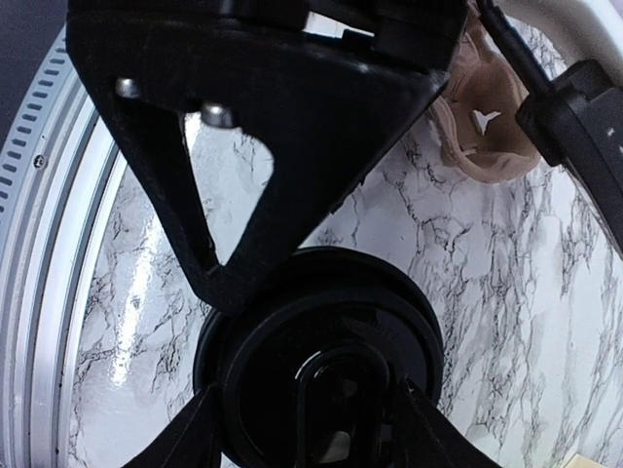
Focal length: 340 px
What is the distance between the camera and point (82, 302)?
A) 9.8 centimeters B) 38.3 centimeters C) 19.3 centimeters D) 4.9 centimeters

C

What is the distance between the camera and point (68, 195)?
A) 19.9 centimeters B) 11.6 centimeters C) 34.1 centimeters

A

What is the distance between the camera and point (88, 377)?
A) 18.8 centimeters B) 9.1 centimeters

A

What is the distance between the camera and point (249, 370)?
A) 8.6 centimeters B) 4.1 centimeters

A

